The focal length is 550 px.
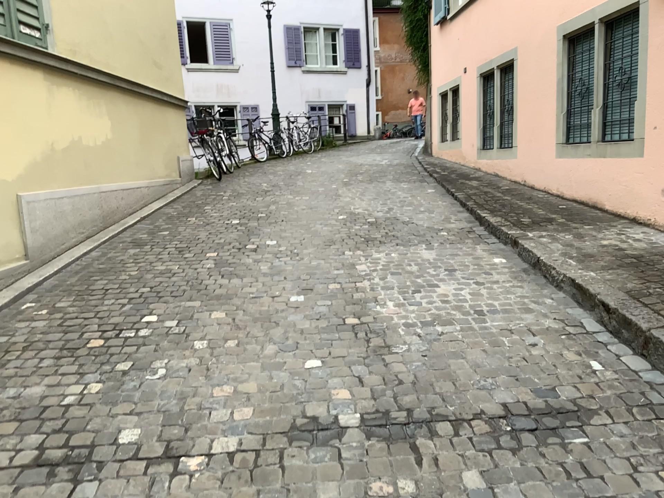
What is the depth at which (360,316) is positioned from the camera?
3387mm

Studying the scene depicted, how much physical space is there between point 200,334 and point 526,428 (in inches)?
72.8

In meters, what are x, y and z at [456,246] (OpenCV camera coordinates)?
(1.14, -0.02, 4.82)

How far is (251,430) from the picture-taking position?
2295 millimetres

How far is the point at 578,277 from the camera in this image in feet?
11.5

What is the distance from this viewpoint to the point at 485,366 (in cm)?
274

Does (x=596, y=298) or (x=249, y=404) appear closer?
(x=249, y=404)

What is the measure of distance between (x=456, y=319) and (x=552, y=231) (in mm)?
2021

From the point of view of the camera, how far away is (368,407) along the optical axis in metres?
2.43

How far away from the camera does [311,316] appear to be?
3.42 metres

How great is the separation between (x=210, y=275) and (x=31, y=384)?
1684mm

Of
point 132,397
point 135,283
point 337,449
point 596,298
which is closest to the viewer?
point 337,449

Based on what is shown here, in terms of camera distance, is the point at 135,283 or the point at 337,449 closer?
the point at 337,449

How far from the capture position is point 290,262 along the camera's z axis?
14.7 feet

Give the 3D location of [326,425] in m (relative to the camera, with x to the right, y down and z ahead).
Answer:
(0.00, 0.74, 2.31)

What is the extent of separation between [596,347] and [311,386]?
4.92 ft

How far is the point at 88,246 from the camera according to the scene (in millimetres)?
4883

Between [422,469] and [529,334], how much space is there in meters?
1.32

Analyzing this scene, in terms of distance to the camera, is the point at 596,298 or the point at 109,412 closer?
the point at 109,412

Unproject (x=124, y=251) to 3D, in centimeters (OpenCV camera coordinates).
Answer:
(-178, 2, 488)

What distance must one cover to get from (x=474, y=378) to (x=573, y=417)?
466 mm

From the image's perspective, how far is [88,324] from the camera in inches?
134

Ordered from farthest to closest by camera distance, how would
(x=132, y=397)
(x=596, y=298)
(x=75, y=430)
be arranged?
(x=596, y=298)
(x=132, y=397)
(x=75, y=430)
